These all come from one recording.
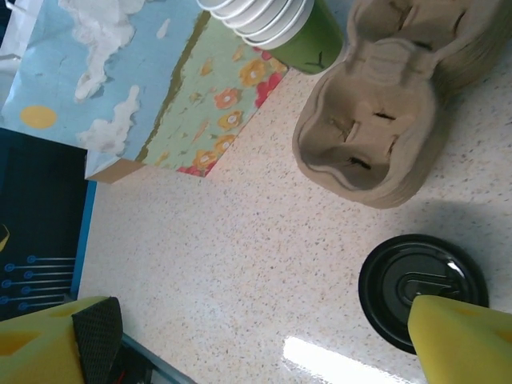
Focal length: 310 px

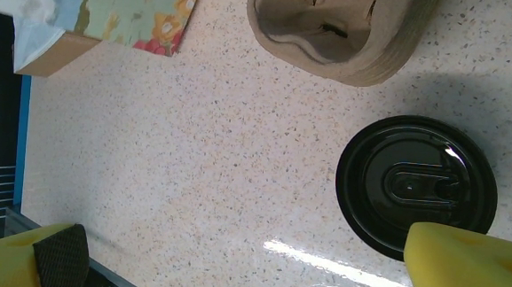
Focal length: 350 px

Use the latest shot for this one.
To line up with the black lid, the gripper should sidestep right.
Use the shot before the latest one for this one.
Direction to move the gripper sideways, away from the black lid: left.
